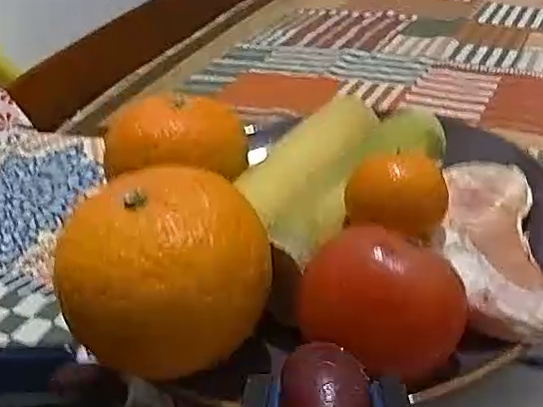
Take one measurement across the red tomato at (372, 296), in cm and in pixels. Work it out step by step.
True size ≈ 4.8 cm
Opposite edges: (310, 261), (457, 345)
Size in pixels = √((457 − 310)² + (345 − 261)²) = 169 px
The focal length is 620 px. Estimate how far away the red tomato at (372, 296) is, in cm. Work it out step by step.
Distance = focal length × true size / size in pixels = 620 × 4.8 / 169 = 17.6 cm
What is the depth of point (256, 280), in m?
0.17
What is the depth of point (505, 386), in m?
0.20
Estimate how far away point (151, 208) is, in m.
0.17
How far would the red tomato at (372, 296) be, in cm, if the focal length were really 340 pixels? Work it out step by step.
Distance = focal length × true size / size in pixels = 340 × 4.8 / 169 = 9.7 cm
